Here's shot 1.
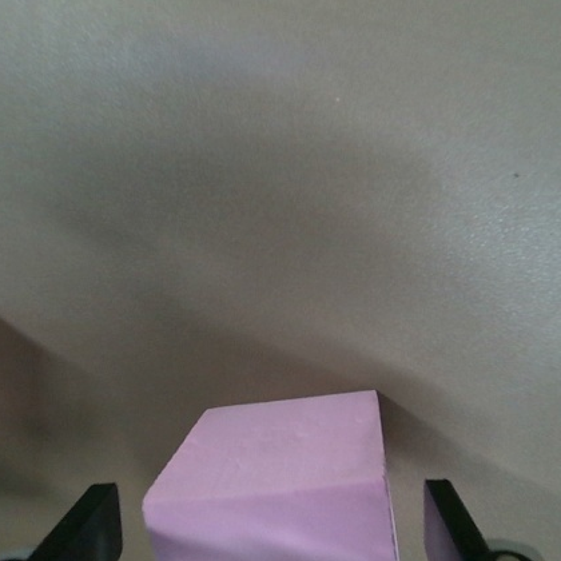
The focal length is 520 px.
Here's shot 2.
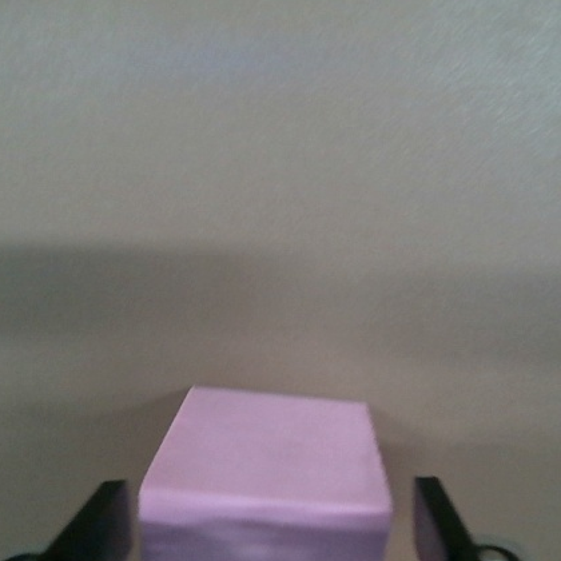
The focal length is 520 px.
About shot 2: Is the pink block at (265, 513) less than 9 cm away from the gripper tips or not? Yes.
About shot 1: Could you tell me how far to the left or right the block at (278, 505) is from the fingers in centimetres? 0.4 cm to the right.
